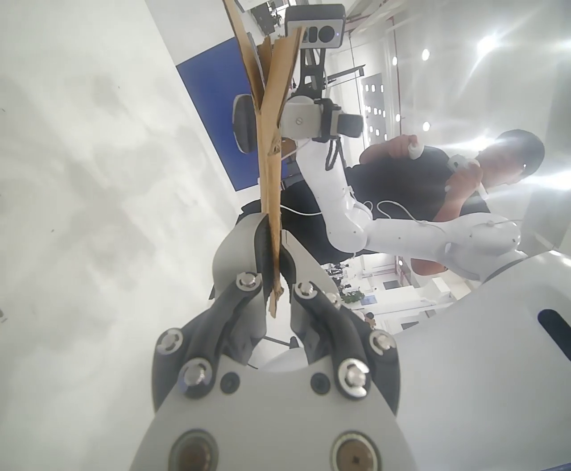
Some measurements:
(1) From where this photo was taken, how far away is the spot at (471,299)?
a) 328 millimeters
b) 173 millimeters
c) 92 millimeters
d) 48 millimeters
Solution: a) 328 millimeters
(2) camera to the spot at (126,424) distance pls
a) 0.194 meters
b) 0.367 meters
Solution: a) 0.194 meters
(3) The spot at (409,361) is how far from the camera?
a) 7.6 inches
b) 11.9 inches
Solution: b) 11.9 inches
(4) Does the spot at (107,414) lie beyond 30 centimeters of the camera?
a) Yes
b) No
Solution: b) No
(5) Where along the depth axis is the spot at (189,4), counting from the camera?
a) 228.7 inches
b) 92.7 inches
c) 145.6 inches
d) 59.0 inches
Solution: b) 92.7 inches
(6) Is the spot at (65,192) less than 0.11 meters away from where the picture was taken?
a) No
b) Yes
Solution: a) No
